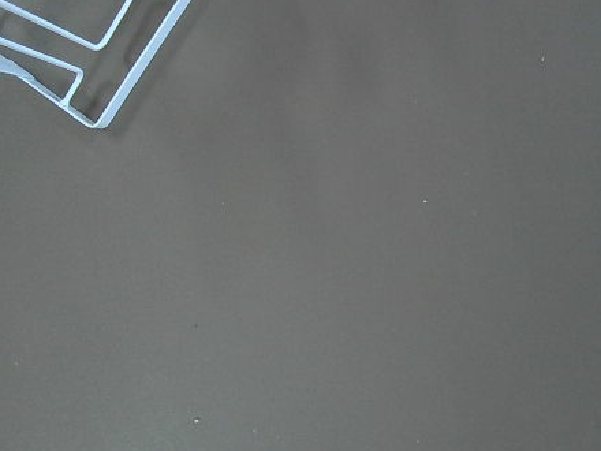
> Find the real distance, not the image one, between the surface at x=422, y=209 and the surface at x=355, y=226. I need it in centimetres. Just the number.
4.2
> Please give distance of the surface at x=553, y=182 from the surface at x=515, y=424. I need it in centimetres. Just the number.
15.1
> Report the depth value at the surface at x=355, y=226. I need it in centimetres. Just the number.
39.1
> If you stretched a string from the surface at x=596, y=271 straight to the surface at x=201, y=145, how long would it be (centimetres)? Just the number.
25.2
> I'd like the distance from the camera to the surface at x=422, y=209. I need it in centimetres. Just the number.
38.4
> How far back from the lens is the surface at x=553, y=182 (centimetres)? Just the number.
37.3
> Looking at this photo, what's the depth of the surface at x=201, y=145 (centimetres)? Just the number.
39.8
